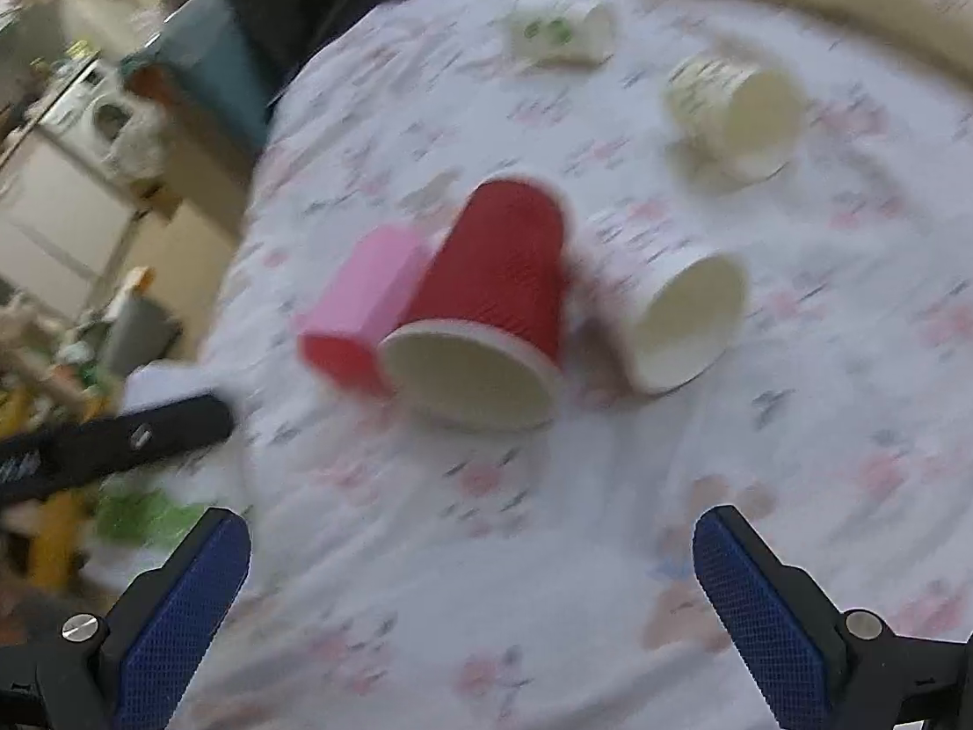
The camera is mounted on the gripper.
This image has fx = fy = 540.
I need to know which of the red cup located at (x=475, y=346) and the patterned white cup located at (x=543, y=29) is farther from the camera. -> the patterned white cup
Measured side to side, is the red cup located at (x=475, y=346) larger than 200 mm? Yes or no? -> no
What is the length of the red cup located at (x=475, y=346) at its widest or tallest, whichever is longer, in millimeters? -> 131 mm
farther from camera: the floral bedsheet located at (x=470, y=667) or the pink cup located at (x=367, y=295)? -> the pink cup
